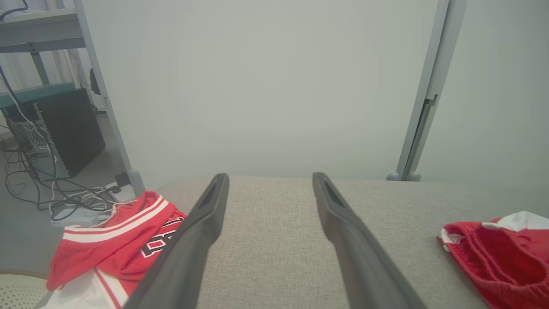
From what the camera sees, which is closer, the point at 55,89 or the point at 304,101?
the point at 304,101

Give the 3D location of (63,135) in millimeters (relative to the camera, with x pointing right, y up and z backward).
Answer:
(-1264, 171, -1209)

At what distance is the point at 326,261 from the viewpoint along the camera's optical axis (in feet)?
0.85

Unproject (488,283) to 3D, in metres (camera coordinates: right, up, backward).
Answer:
(0.210, -0.118, -0.193)

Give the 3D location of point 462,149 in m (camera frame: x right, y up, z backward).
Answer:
(0.623, 0.049, -0.679)

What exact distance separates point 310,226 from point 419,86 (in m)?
0.57

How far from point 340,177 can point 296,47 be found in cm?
44.8

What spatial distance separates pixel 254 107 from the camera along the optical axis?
670 mm

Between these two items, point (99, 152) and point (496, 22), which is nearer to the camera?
point (496, 22)

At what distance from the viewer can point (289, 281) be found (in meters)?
0.24

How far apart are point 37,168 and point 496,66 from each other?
2.11 m

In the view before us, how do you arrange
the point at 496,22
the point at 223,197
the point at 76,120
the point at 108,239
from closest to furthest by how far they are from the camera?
the point at 223,197 < the point at 108,239 < the point at 496,22 < the point at 76,120

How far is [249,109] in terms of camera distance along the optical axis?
2.215 feet

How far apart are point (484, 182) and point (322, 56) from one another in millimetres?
726

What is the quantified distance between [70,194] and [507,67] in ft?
6.09

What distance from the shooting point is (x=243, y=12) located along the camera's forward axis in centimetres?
56.0

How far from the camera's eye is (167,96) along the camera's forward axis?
67.1 cm

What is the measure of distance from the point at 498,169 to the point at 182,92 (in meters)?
1.10

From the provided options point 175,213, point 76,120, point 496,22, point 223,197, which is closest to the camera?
point 223,197

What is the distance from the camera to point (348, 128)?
0.68m

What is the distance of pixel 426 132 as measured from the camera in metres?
0.67

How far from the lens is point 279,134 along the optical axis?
70.5cm

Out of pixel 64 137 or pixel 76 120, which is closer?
pixel 64 137
